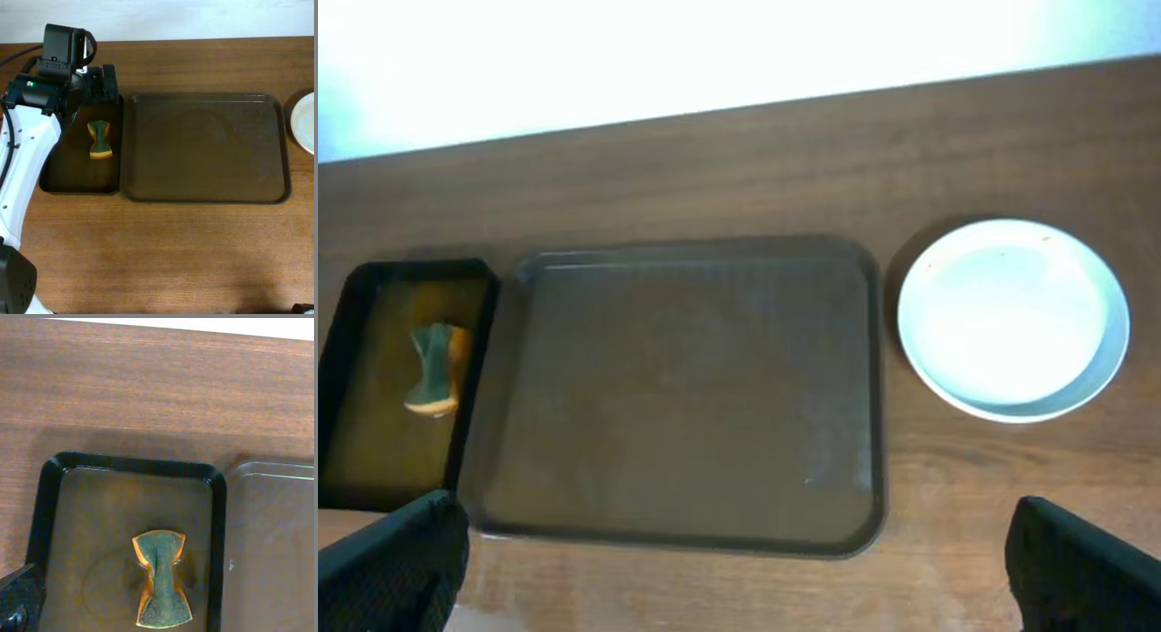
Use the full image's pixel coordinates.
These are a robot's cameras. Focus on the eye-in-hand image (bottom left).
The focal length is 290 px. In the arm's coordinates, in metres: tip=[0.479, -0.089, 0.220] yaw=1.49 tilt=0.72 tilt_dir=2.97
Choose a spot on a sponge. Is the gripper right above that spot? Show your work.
Sponge: pixel (160, 577)
Going straight down, the gripper lands at: (168, 561)
Gap right in the image ≈ -0.007 m
Gap up in the image ≈ -0.016 m
Image right, in the arm's axes = (cos(yaw), sin(yaw)) = (cos(1.49), sin(1.49)) = (0.081, 0.997)
Image up, in the arm's axes = (-sin(yaw), cos(yaw)) = (-0.997, 0.081)
Move = gap right · image right + gap up · image up = -0.007 · (0.081, 0.997) + (-0.016) · (-0.997, 0.081) = (0.015, -0.008) m
Target = tip + move = (0.479, -0.089) + (0.015, -0.008) = (0.494, -0.097) m
Distance to move = √(0.015² + (-0.008)²) = 0.017 m
Lined up (within 0.02 m)? 0.017 < 0.02, so yes
